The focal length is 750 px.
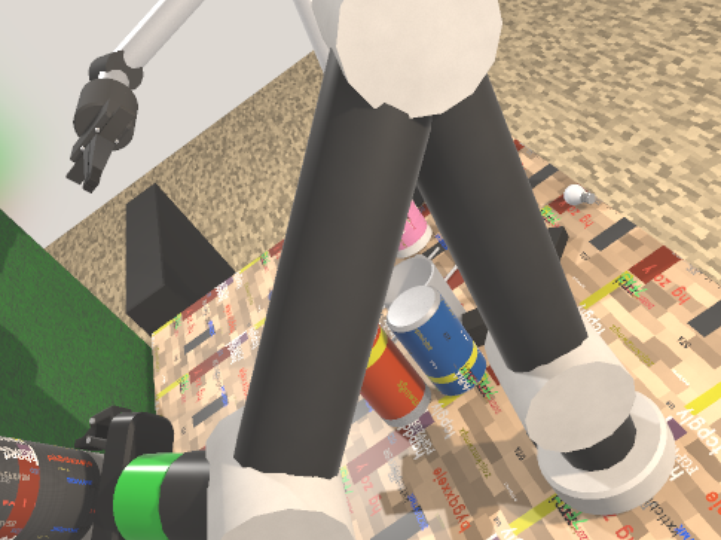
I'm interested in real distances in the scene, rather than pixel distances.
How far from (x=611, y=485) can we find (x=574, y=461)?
37 millimetres

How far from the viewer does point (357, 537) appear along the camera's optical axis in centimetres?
77.5

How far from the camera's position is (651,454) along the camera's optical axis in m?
0.620

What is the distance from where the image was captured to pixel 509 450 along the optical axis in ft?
2.459

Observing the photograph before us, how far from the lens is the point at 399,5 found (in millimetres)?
395

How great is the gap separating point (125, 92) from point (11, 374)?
377mm

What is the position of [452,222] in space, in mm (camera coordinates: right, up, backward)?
(61, 31, -495)

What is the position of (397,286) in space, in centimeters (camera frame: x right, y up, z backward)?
(4.6, -2.1, -92.9)

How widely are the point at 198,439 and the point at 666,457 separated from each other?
65.9cm

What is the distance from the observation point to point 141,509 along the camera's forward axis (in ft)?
1.651

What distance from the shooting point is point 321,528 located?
44.0 centimetres

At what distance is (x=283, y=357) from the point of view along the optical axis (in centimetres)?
44.5

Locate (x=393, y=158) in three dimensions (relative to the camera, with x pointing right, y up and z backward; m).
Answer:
(0.019, 0.062, -0.428)

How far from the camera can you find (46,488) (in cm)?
52.9

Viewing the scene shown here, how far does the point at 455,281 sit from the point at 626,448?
1.323ft

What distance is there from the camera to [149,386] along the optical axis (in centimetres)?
128.2

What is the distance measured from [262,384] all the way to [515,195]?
0.200 m
